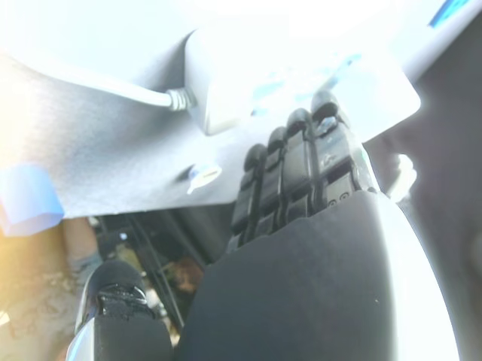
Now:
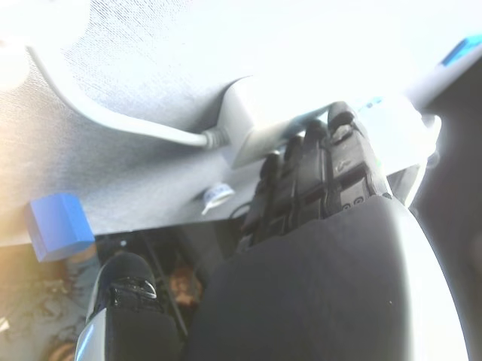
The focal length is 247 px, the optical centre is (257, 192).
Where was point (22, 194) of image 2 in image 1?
out of view
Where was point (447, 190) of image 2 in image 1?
[441, 162]
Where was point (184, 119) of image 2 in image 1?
[146, 76]
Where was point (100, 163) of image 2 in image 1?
[61, 129]
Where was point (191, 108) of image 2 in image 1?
[151, 63]
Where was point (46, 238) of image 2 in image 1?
[10, 210]
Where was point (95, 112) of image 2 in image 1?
[31, 56]
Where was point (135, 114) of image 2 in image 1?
[87, 68]
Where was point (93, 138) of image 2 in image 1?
[45, 96]
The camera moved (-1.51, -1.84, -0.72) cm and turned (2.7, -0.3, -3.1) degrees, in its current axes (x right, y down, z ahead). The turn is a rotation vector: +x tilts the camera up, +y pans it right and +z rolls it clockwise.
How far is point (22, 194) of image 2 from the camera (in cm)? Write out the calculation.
In image 1: out of view, so can't triangulate
Depth ~ 14.1 cm
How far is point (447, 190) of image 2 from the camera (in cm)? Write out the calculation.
In image 1: (441, 162)
Lens distortion: small
With the camera's turn undone = (441, 162) rotated by (-2.7, 0.3, 3.1) degrees = (443, 184)
Disparity in y = 184 - 190 = -6 px, too small to triangulate
Depth ~ 68.9 cm
